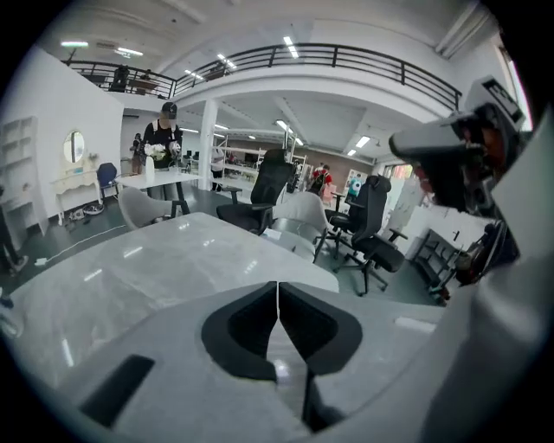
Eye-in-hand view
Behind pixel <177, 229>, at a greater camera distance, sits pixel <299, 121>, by 3.41 m.
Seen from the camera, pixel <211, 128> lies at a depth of 2.65 m.
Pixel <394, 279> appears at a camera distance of 1.38 m.
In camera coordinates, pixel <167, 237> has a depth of 0.35 m.
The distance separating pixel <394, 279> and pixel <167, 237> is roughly 2.40 m.
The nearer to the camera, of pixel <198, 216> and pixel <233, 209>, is pixel <198, 216>.
